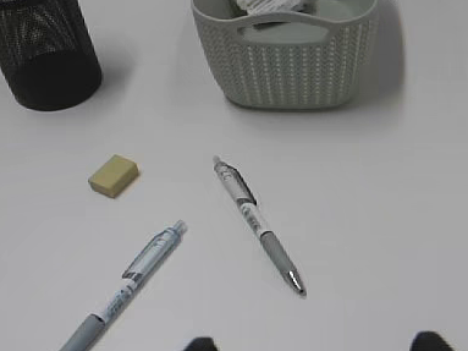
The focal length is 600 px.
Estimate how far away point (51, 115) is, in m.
0.513
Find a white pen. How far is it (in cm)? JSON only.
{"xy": [229, 175], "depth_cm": 46.0}
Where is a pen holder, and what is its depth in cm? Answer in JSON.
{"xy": [33, 28], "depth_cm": 46.5}
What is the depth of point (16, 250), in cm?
42.5
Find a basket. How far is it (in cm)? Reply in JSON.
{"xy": [288, 59], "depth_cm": 46.3}
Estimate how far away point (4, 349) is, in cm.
37.7
